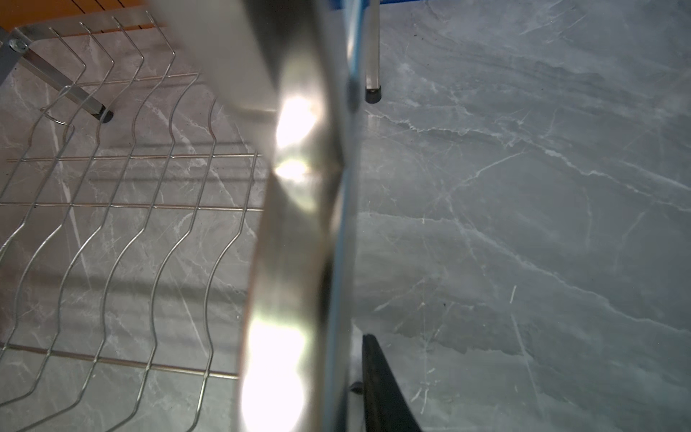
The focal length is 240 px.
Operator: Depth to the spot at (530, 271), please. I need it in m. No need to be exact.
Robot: Maybe 0.16 metres.
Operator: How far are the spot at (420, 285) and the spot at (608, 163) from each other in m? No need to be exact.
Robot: About 0.16 metres apart.
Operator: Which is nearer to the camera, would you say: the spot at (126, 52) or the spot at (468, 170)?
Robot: The spot at (468, 170) is in front.
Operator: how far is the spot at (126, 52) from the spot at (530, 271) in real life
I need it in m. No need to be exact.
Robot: Roughly 0.51 metres.
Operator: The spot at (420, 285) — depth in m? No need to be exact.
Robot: It's about 0.17 metres away.
